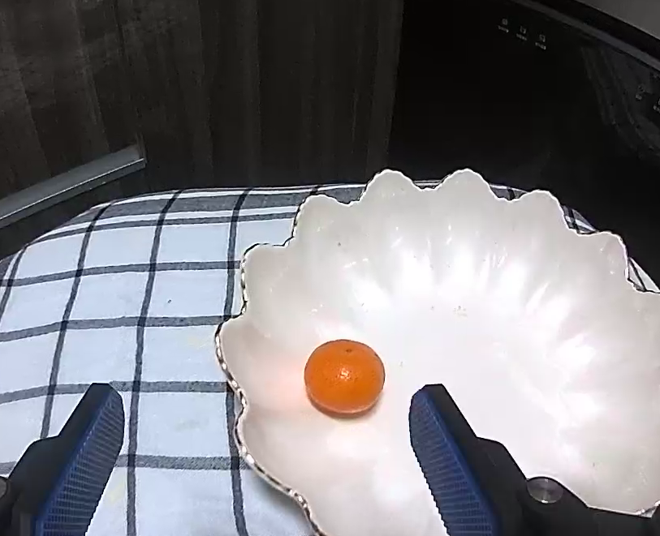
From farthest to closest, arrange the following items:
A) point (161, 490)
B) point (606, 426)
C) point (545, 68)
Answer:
point (545, 68)
point (606, 426)
point (161, 490)

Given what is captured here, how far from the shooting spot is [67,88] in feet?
1.545

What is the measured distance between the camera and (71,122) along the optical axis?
50.0cm

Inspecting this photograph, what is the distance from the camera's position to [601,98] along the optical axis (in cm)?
48.1

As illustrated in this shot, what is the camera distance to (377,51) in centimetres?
72.7

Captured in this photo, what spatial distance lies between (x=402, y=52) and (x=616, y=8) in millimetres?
355

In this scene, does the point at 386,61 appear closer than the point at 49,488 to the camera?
No

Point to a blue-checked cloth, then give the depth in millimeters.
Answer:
(127,328), 327 millimeters

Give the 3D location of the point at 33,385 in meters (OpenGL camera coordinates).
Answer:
(-0.196, -0.080, -0.285)

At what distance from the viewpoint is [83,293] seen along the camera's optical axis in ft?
1.134

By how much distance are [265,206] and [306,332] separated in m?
0.152

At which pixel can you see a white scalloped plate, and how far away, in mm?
(516, 328), 344 mm

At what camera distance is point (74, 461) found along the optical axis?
0.079m

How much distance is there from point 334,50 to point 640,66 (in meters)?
0.426

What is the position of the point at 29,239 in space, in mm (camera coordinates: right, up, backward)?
(-373, 36, -543)

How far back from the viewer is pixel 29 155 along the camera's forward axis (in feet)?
1.594

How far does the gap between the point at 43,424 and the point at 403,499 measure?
22.4 cm

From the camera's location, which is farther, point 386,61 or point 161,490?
point 386,61

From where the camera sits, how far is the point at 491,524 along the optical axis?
7.3cm
